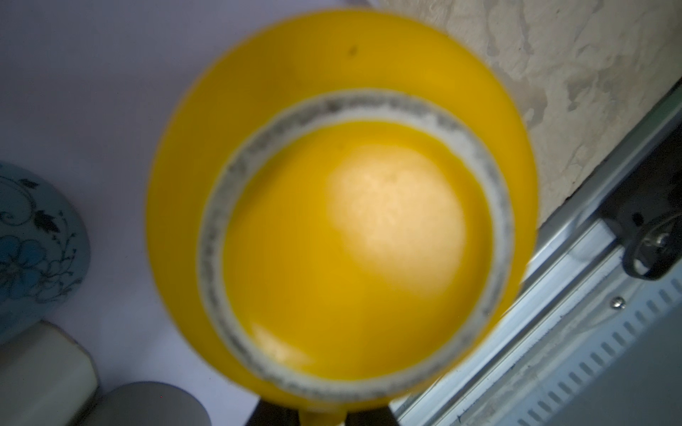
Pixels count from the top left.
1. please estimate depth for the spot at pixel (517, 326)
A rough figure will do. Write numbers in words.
seven inches
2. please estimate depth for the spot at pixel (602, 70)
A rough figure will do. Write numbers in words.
five inches
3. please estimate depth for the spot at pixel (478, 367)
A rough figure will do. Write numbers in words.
seven inches
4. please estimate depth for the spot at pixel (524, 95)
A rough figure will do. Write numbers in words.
five inches
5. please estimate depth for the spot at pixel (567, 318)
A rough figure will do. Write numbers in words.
seven inches
